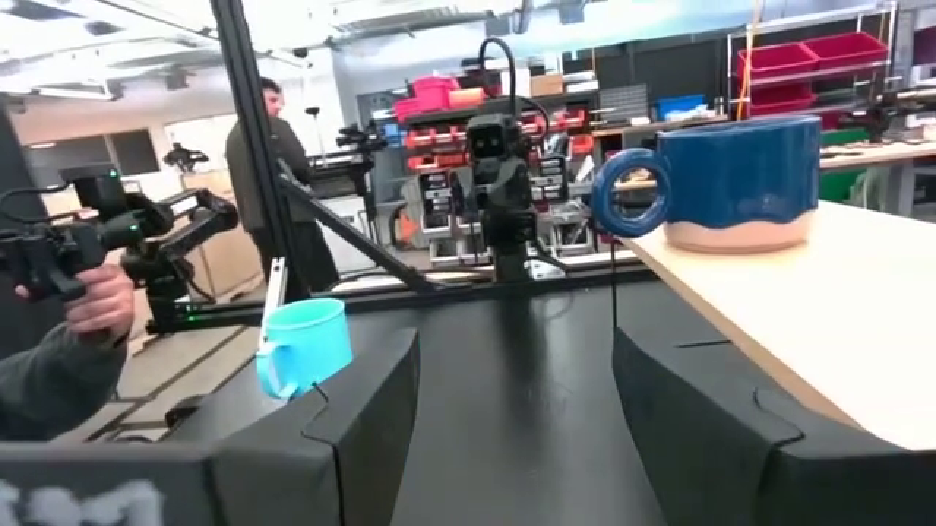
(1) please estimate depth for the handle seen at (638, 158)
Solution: 0.344m
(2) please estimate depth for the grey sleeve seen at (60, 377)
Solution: 0.540m
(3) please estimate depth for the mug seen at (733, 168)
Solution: 0.314m
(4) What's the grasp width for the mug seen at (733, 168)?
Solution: 0.087m
